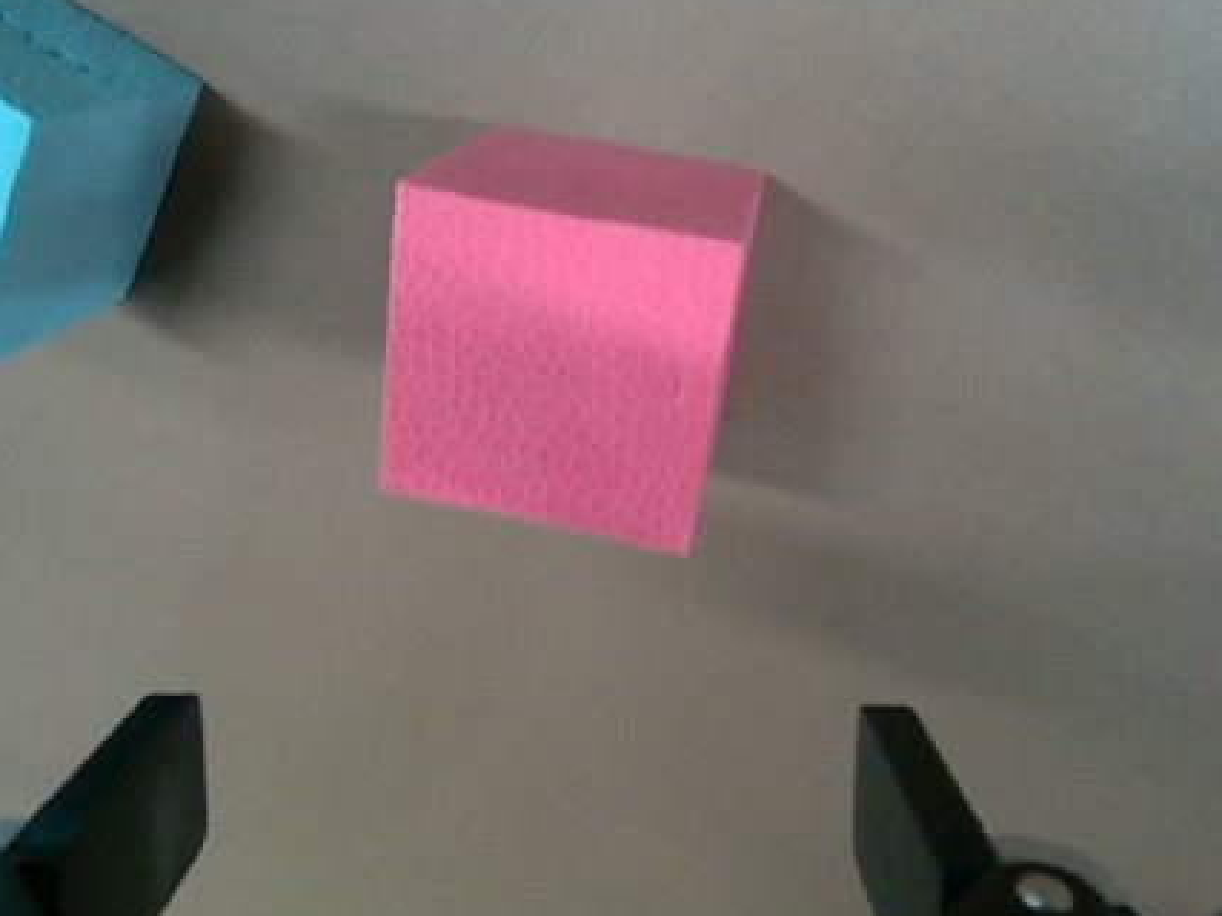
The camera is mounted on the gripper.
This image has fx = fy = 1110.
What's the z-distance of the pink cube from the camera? approx. 194 millimetres
